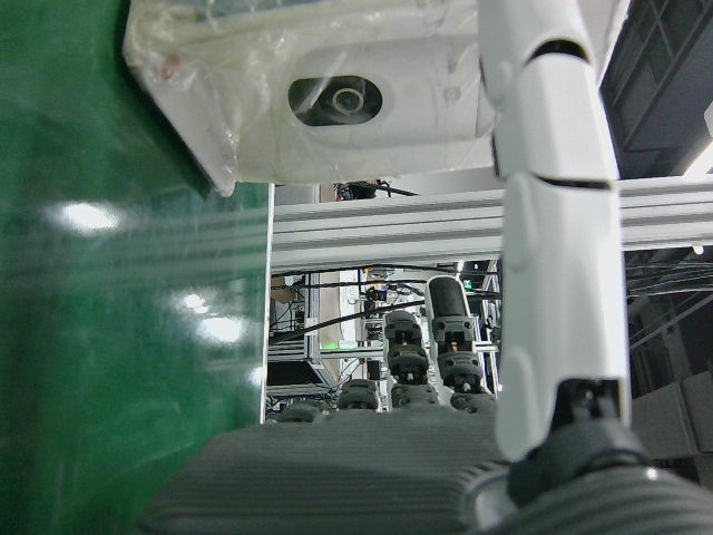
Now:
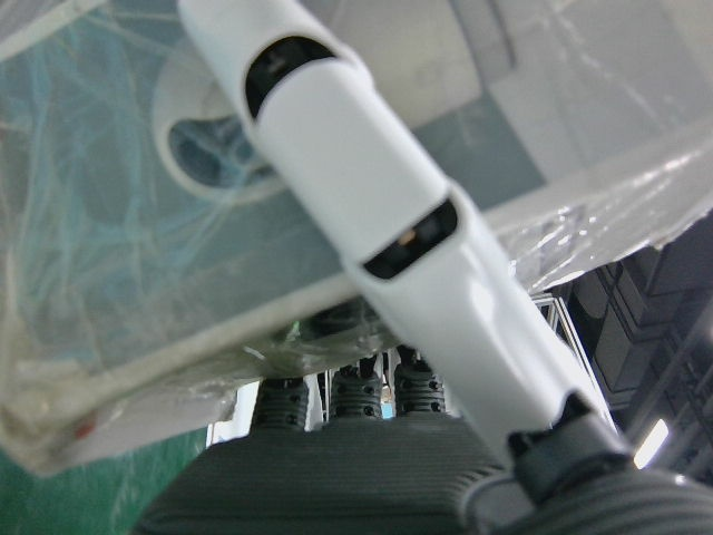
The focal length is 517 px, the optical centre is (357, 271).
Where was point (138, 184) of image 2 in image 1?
out of view
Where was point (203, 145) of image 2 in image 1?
out of view
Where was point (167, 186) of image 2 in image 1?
out of view
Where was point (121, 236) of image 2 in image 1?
out of view
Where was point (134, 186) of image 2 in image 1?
out of view
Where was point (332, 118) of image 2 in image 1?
out of view
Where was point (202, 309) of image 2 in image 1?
out of view
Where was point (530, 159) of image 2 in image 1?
out of view
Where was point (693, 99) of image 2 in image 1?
out of view
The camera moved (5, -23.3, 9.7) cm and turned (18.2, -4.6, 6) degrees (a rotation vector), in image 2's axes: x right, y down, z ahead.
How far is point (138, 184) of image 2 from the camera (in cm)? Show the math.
Match in image 1: out of view, so can't triangulate
Depth ≈ 11.3 cm
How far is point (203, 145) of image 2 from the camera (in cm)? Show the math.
Match in image 1: out of view, so can't triangulate
Depth ≈ 10.9 cm
